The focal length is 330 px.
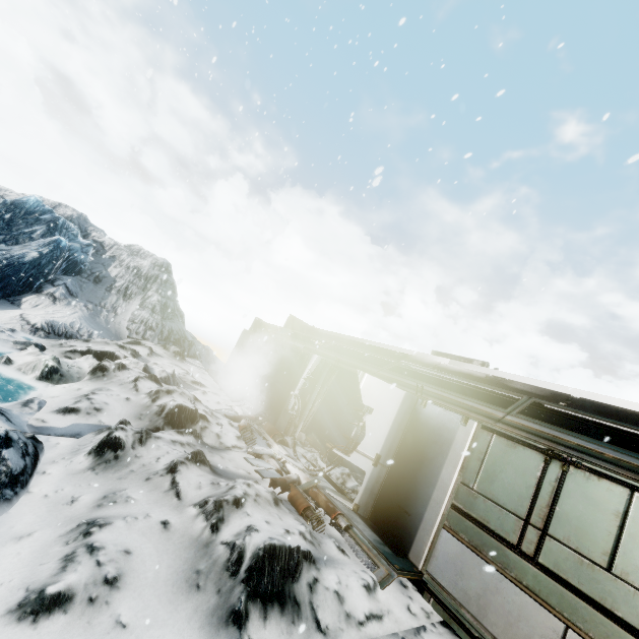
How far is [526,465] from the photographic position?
4891 millimetres

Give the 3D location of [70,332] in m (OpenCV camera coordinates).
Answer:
(-10.14, 0.57, 13.19)

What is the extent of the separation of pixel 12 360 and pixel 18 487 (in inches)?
228

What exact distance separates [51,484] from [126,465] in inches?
38.6

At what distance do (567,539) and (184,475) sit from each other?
548cm

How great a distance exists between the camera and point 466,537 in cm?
505

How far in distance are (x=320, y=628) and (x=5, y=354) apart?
36.5ft

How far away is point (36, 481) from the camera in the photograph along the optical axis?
4.93 meters

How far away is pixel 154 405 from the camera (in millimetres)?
8096

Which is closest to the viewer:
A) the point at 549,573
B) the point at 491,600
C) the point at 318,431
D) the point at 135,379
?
the point at 549,573

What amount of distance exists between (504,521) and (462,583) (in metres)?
1.12

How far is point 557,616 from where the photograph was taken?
12.9 feet

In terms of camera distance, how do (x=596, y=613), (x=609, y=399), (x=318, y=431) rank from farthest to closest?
1. (x=318, y=431)
2. (x=609, y=399)
3. (x=596, y=613)

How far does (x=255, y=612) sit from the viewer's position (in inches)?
145

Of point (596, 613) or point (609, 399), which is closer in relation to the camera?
point (596, 613)

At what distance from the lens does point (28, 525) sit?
4.04m

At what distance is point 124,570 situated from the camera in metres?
3.59

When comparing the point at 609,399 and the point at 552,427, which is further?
the point at 609,399

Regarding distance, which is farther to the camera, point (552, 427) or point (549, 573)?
point (552, 427)

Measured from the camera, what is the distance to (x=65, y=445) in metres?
6.06

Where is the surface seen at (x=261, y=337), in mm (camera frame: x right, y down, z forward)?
(-2768, 905, 15491)

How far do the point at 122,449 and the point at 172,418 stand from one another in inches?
84.1

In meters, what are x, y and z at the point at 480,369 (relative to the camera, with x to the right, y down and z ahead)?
(4.73, 1.49, 9.61)
